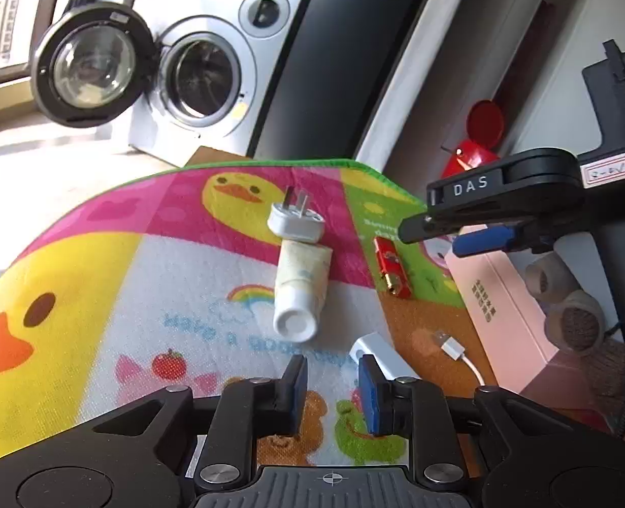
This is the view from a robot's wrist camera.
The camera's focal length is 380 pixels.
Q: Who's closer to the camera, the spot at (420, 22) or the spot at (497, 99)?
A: The spot at (420, 22)
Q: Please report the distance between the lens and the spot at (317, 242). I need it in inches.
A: Approximately 13.8 inches
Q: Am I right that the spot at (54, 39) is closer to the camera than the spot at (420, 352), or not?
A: Nope
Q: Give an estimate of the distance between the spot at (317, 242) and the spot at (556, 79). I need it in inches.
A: Approximately 63.2 inches
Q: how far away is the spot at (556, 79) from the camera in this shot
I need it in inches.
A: Approximately 50.6 inches
